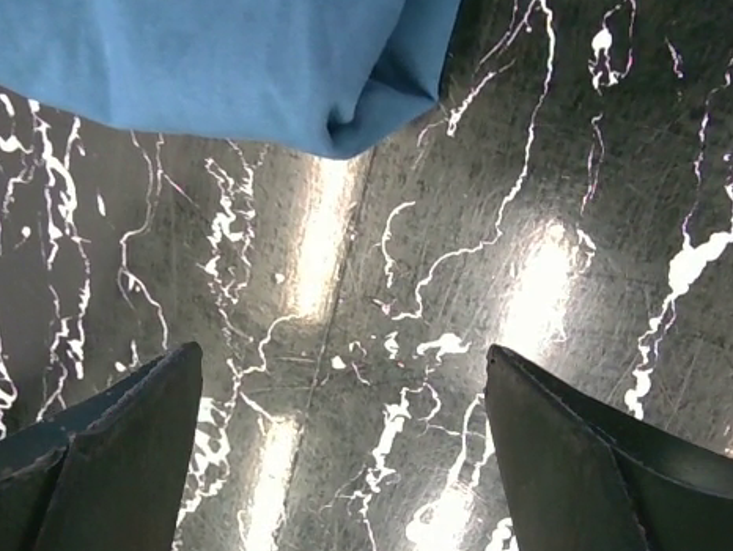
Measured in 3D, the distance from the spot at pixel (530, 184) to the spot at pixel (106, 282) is 22.4 centimetres.
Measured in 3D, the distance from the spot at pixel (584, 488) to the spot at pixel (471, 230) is 16.7 centimetres.
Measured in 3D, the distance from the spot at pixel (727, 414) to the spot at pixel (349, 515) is 18.7 centimetres.
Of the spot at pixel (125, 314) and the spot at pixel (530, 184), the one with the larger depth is the spot at pixel (125, 314).
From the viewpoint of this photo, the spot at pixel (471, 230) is 24.8 centimetres away.
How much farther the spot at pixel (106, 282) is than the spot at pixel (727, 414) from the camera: 8.4 centimetres.
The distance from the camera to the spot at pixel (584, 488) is 8.8 centimetres.
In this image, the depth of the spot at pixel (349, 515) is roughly 32.7 centimetres.
